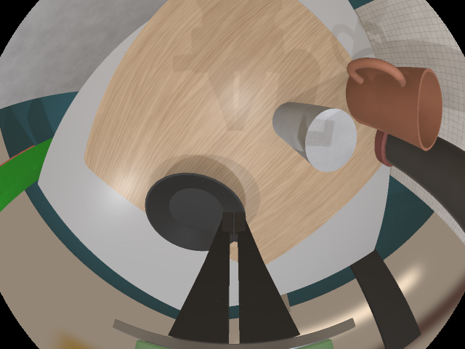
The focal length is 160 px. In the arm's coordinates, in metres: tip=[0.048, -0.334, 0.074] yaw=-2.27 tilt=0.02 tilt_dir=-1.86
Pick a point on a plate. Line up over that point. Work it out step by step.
Plate: pixel (189, 209)
Where the gripper would land: (231, 171)
Error right in the picture ≈ -0.062 m
Error up in the picture ≈ -0.057 m
Picture right, in the arm's axes = (cos(yaw), sin(yaw)) = (cos(-2.27), sin(-2.27)) = (-0.644, -0.765)
Picture up, in the arm's axes = (-sin(yaw), cos(yaw)) = (0.765, -0.644)
Move = error right · picture right + error up · picture up = -0.062 · (-0.644, -0.765) + (-0.057) · (0.765, -0.644) = (-0.004, 0.084) m
Goal = tip + move = (0.048, -0.334) + (-0.004, 0.084) = (0.044, -0.250) m
Length of the move = √((-0.004)² + 0.084²) = 0.084 m
Lined up before moving (within 0.02 m)? 0.084 ≥ 0.02, so no
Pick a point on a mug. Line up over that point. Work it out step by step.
Mug: pixel (386, 105)
Where the gripper would land: (231, 171)
Error right in the picture ≈ 0.150 m
Error up in the picture ≈ 0.104 m
Picture right, in the arm's axes = (cos(yaw), sin(yaw)) = (cos(-2.27), sin(-2.27)) = (-0.644, -0.765)
Picture up, in the arm's axes = (-sin(yaw), cos(yaw)) = (0.765, -0.644)
Move = error right · picture right + error up · picture up = 0.150 · (-0.644, -0.765) + 0.104 · (0.765, -0.644) = (-0.017, -0.182) m
Goal = tip + move = (0.048, -0.334) + (-0.017, -0.182) = (0.031, -0.516) m
Length of the move = √((-0.017)² + (-0.182)²) = 0.183 m
Lined up before moving (within 0.02 m)? 0.183 ≥ 0.02, so no
